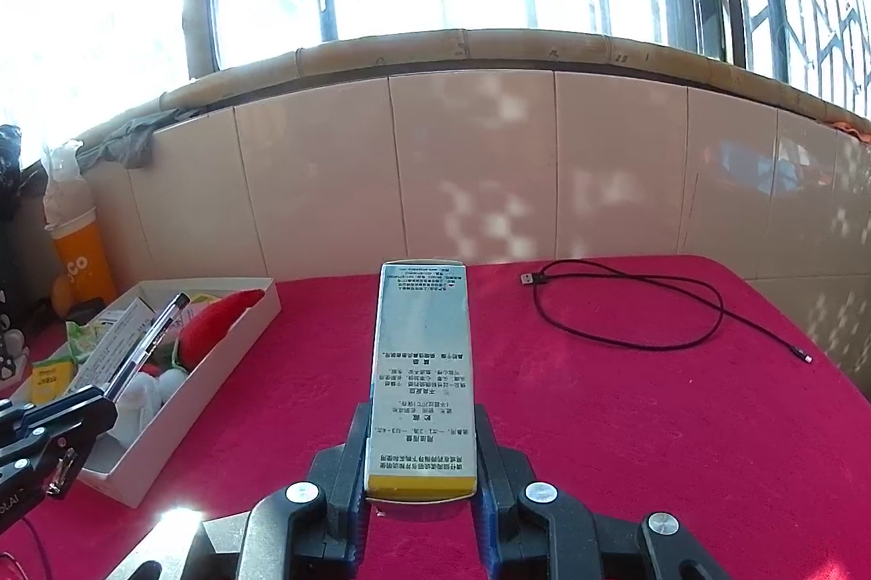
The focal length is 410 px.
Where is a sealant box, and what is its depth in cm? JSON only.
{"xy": [421, 455], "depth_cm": 8.6}
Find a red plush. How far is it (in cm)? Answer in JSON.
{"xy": [210, 326], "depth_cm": 34.0}
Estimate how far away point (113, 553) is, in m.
0.196
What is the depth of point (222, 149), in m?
0.455
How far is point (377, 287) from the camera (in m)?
0.499
